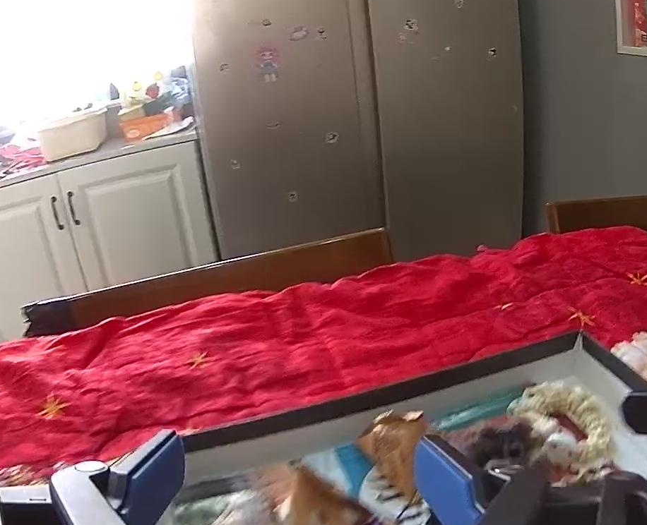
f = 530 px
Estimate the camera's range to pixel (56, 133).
Close to 152.8 centimetres.
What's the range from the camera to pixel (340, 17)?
Pixel (340, 17) sits about 122.1 centimetres away.
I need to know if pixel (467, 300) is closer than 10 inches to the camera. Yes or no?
No.
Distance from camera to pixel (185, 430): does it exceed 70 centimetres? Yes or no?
No.
